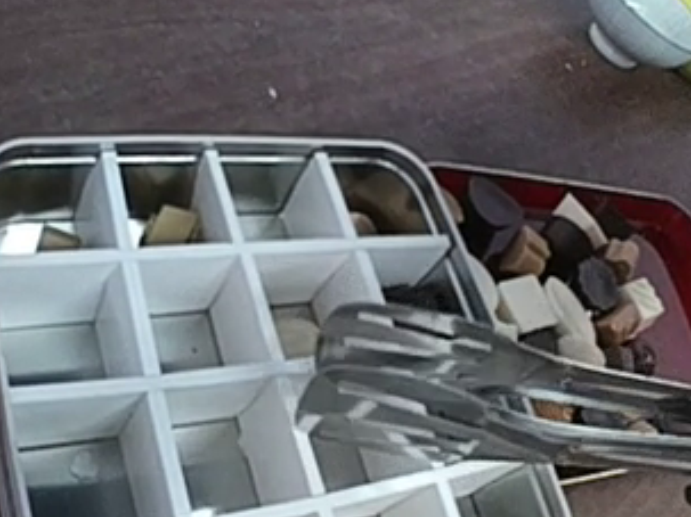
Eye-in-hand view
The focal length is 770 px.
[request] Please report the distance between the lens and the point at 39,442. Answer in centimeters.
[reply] 23.3
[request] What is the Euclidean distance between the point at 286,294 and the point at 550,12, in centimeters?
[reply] 40.5
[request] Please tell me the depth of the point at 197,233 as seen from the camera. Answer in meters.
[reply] 0.290
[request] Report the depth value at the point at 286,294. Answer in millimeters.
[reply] 301
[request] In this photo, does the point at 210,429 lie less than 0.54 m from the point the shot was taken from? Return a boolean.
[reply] True
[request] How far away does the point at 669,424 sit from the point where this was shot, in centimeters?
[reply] 23.2
